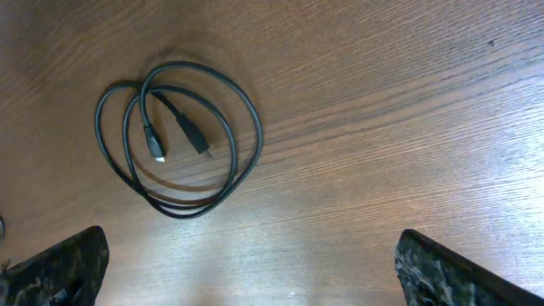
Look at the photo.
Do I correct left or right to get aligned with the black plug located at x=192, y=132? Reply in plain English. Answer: The lateral correction needed for the black plug located at x=192, y=132 is to the left.
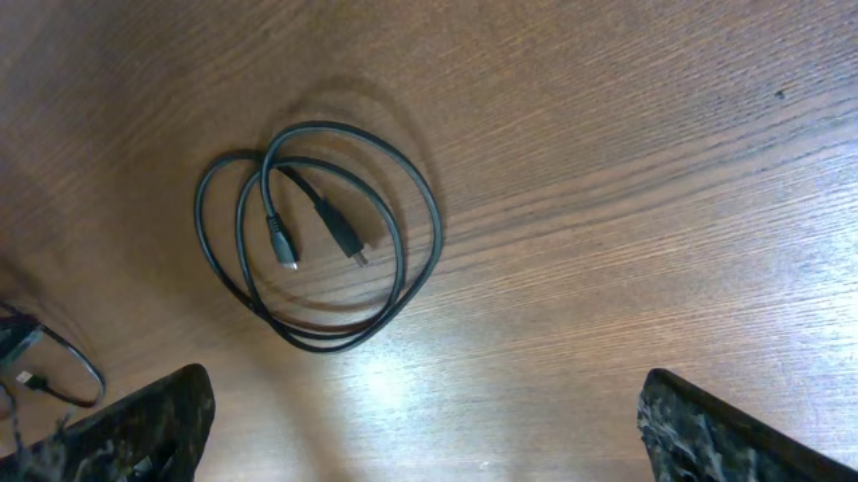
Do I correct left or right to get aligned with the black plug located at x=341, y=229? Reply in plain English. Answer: The lateral correction needed for the black plug located at x=341, y=229 is to the left.
